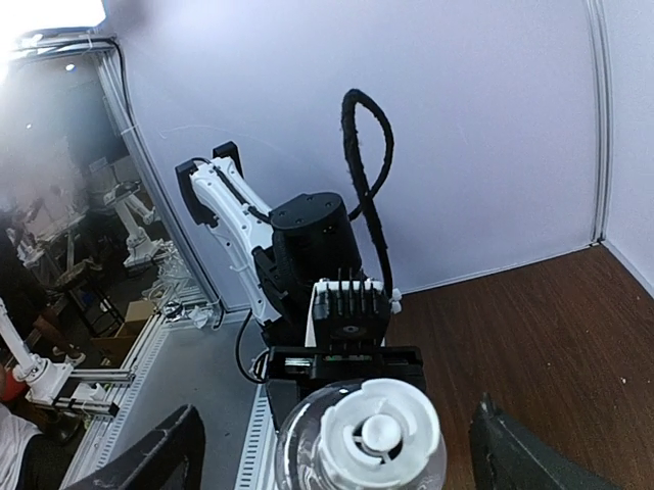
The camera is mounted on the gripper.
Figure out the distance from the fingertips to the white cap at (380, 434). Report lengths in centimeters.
My estimate: 1.6 centimeters.
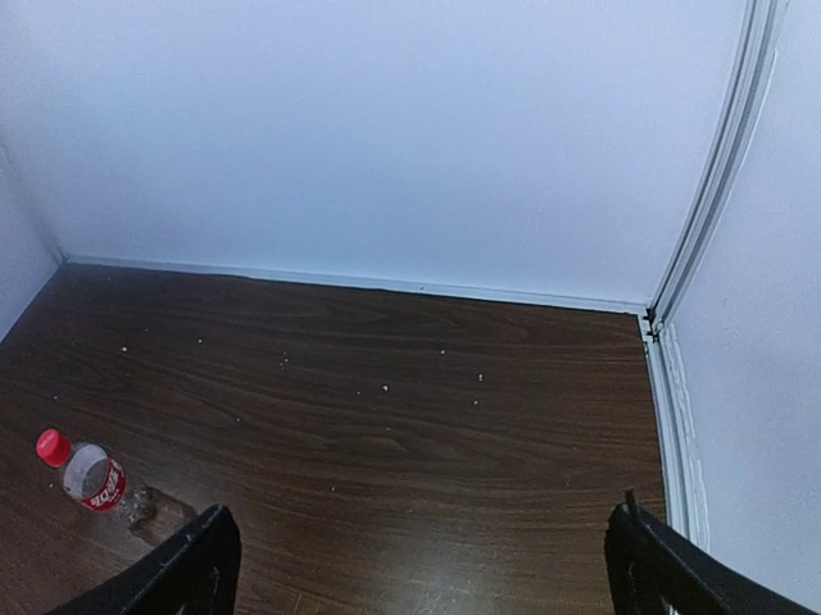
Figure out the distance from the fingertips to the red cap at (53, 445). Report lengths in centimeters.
My estimate: 37.4 centimeters.
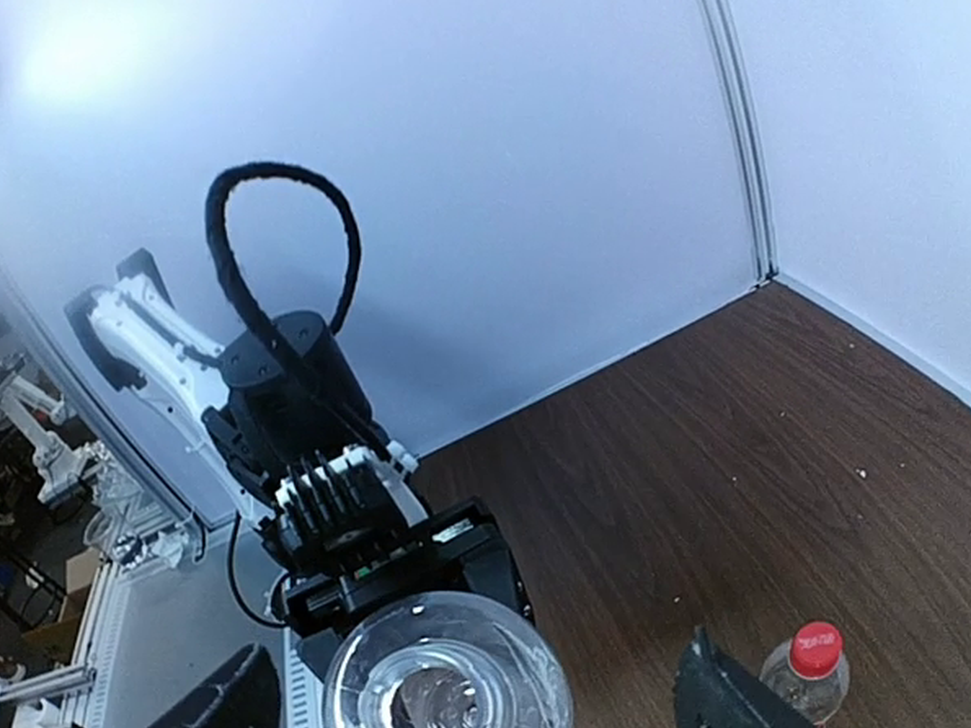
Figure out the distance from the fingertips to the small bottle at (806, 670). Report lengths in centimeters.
My estimate: 26.0 centimeters.
